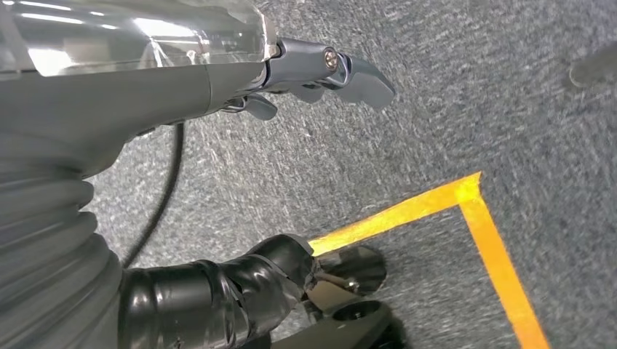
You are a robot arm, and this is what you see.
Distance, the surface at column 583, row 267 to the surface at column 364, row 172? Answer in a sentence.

The real-world distance between the surface at column 583, row 267 and the surface at column 364, row 172 is approximately 193 millimetres.

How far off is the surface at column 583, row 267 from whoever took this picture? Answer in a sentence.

The distance between the lens and the surface at column 583, row 267 is 253 millimetres.

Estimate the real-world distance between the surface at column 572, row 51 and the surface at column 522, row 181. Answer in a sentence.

The surface at column 522, row 181 lies at a distance from the surface at column 572, row 51 of about 109 millimetres.

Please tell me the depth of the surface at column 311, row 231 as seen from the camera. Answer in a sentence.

The estimated depth of the surface at column 311, row 231 from the camera is 302 millimetres.

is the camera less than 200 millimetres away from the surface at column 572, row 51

no

